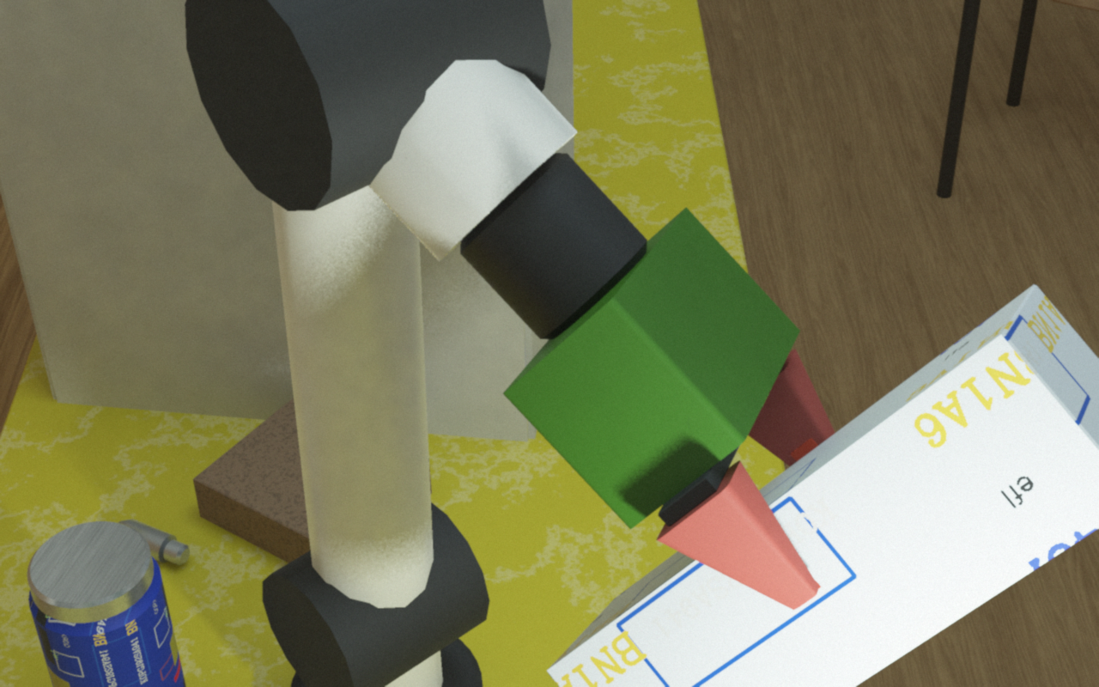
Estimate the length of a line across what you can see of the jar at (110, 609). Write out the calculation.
Actual size: about 6.9 cm
Endpoints: (35, 627), (166, 597)
Size in pixels = sqrt((166 - 35)^2 + (627 - 597)^2) = 134 px
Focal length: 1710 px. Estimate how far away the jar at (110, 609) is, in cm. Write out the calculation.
Distance = focal length * actual size / size in pixels = 1710 * 6.9 / 134 = 88.1 cm
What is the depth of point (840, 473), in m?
0.557
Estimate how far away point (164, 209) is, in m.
1.120
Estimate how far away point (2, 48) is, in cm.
106.1
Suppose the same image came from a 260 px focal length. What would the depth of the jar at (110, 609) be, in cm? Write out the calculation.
Distance = focal length * actual size / size in pixels = 260 * 6.9 / 134 = 13.4 cm
